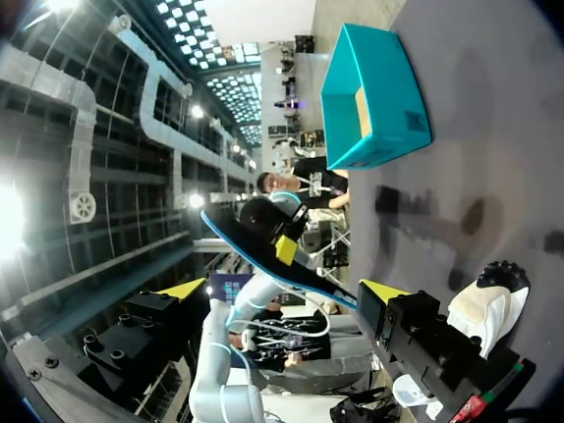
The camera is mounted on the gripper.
the spot at pixel x=118, y=201 depth estimate	12.9 feet
farther from lens, the spot at pixel x=219, y=149 or the spot at pixel x=392, y=319	the spot at pixel x=219, y=149
closer to viewer the spot at pixel x=451, y=125 vs the spot at pixel x=334, y=227	the spot at pixel x=451, y=125
farther from camera (the spot at pixel x=407, y=268 vs the spot at pixel x=228, y=50)	the spot at pixel x=228, y=50
